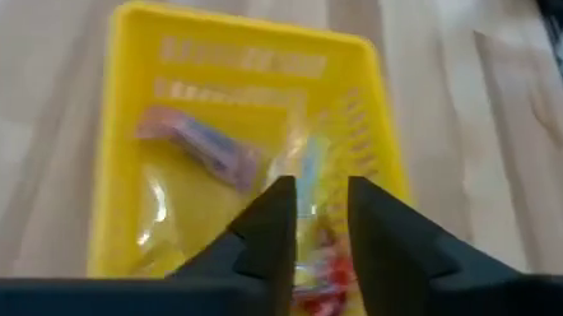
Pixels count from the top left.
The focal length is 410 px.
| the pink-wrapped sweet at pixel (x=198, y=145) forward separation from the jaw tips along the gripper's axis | 74 mm. |
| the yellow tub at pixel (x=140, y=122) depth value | 177 mm. |
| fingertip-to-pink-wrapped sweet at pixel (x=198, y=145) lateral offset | Left 51 mm. |
